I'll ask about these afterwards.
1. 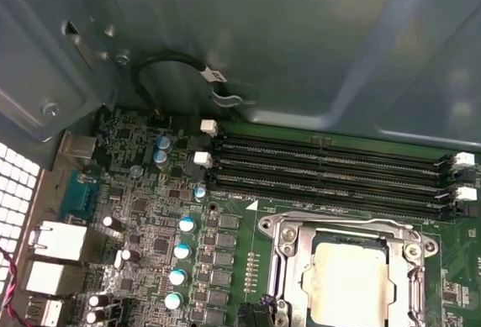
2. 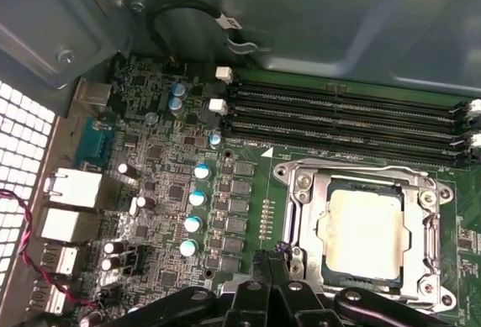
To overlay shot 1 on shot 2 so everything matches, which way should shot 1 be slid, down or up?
up
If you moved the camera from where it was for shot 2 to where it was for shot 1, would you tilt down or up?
up
